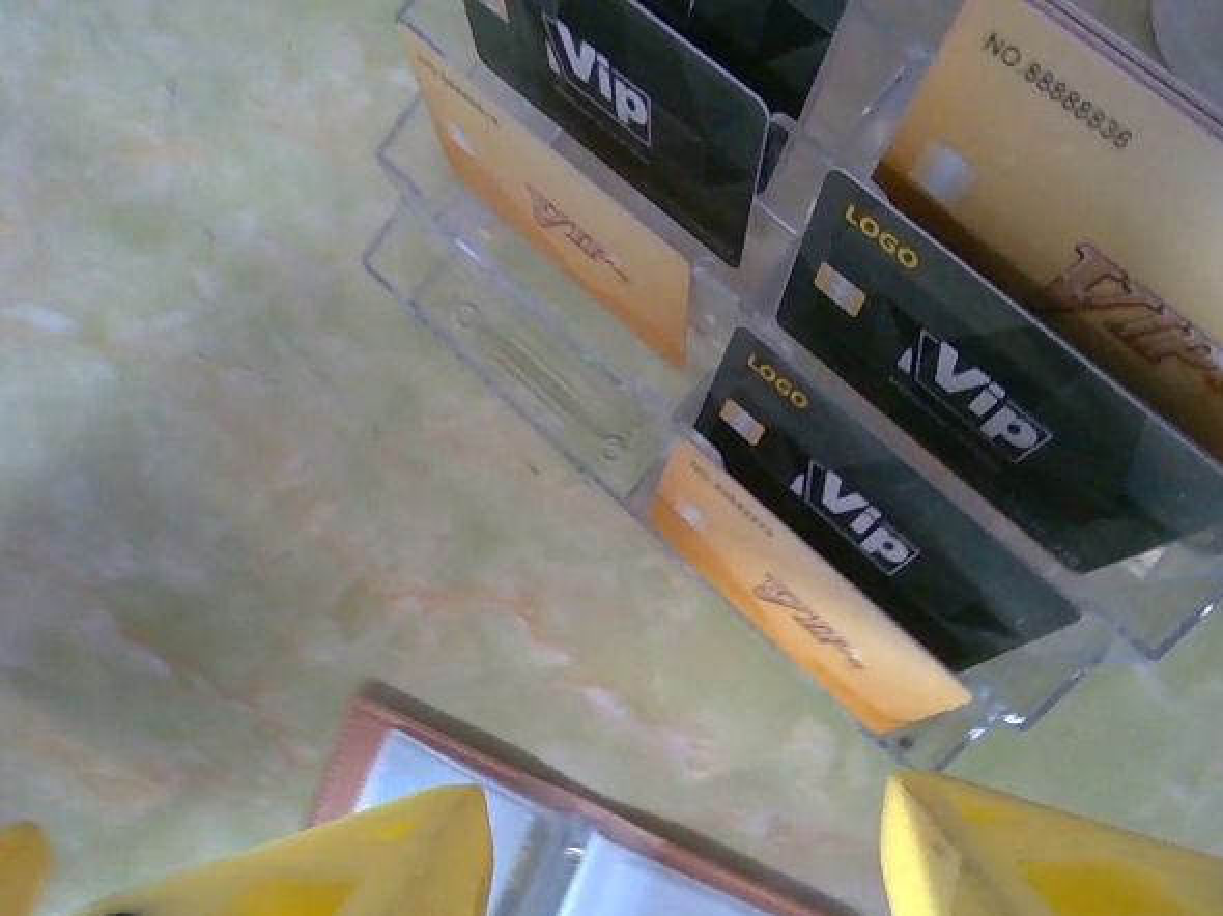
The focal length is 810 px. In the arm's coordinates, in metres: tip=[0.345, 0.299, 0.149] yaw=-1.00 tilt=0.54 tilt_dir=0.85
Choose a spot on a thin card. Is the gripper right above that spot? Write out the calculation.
Thin card: at (629, 88)
Where the gripper would land: (762, 665)
Gap right in the image: about -0.016 m
Gap up in the image: about 0.121 m
Image right, in the arm's axes = (cos(yaw), sin(yaw)) = (cos(-1.00), sin(-1.00)) = (0.540, -0.841)
Image up, in the arm's axes = (-sin(yaw), cos(yaw)) = (0.841, 0.540)
Move = gap right * image right + gap up * image up = -0.016 * (0.540, -0.841) + 0.121 * (0.841, 0.540) = (0.093, 0.079) m
New position = tip + move = (0.345, 0.299) + (0.093, 0.079) = (0.438, 0.378) m
Length of the move = sqrt(0.093^2 + 0.079^2) = 0.122 m
Lined up (within 0.02 m)? 0.122 >= 0.02, so no
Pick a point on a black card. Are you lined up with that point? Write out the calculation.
Black card: at (882, 527)
Where the gripper would land: (762, 665)
Gap right in the image: about 0.030 m
Gap up in the image: about 0.035 m
Image right, in the arm's axes = (cos(yaw), sin(yaw)) = (cos(-1.00), sin(-1.00)) = (0.540, -0.841)
Image up, in the arm's axes = (-sin(yaw), cos(yaw)) = (0.841, 0.540)
Move = gap right * image right + gap up * image up = 0.030 * (0.540, -0.841) + 0.035 * (0.841, 0.540) = (0.046, -0.006) m
New position = tip + move = (0.345, 0.299) + (0.046, -0.006) = (0.391, 0.293) m
Length of the move = sqrt(0.046^2 + (-0.006)^2) = 0.046 m
Lined up (within 0.02 m)? 0.046 >= 0.02, so no
